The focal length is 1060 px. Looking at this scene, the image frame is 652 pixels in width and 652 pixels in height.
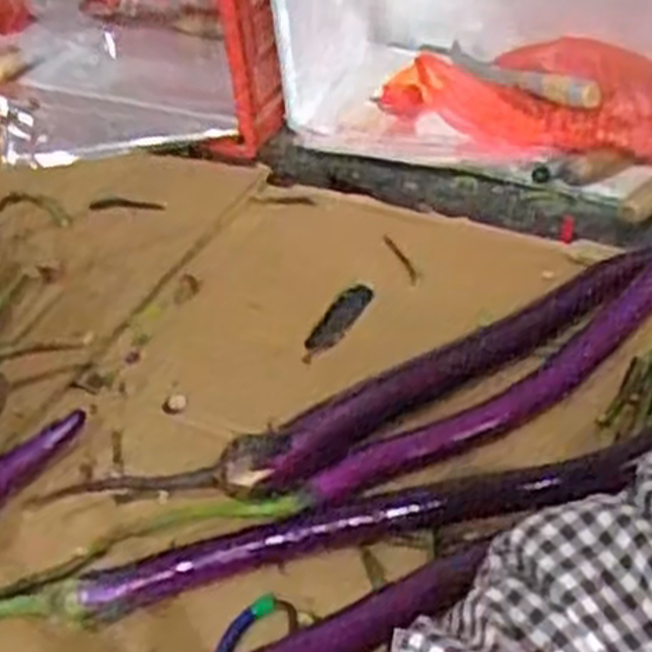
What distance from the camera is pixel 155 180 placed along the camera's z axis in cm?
98.4

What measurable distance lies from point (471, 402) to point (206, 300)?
24.1 centimetres

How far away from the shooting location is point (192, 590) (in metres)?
0.636

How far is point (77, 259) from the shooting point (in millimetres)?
930

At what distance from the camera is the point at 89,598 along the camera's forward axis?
2.041 ft

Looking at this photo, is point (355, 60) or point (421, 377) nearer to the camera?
point (421, 377)

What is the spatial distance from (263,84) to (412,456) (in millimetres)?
476

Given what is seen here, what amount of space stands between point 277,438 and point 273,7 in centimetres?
51.3

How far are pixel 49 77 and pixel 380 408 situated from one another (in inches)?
25.83

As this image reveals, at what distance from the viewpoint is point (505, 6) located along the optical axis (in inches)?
42.08

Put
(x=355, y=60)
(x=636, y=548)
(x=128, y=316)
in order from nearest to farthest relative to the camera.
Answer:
1. (x=636, y=548)
2. (x=128, y=316)
3. (x=355, y=60)

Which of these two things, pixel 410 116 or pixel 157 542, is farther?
pixel 410 116

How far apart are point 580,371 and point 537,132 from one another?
258 mm

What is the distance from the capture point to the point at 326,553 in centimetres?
65.0

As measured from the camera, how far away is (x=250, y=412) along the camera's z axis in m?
0.769

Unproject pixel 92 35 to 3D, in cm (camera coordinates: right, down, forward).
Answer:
(-25.5, -31.7, 114.2)

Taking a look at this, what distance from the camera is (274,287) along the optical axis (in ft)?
2.849

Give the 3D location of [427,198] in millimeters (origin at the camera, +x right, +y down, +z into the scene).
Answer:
(95, -120, 984)

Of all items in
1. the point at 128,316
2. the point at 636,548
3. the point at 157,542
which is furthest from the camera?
the point at 128,316

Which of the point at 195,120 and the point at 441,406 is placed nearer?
the point at 441,406

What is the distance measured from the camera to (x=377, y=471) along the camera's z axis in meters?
0.676

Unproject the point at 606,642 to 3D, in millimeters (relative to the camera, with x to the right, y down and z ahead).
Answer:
(91, 102, 344)

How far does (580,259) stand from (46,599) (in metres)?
0.485
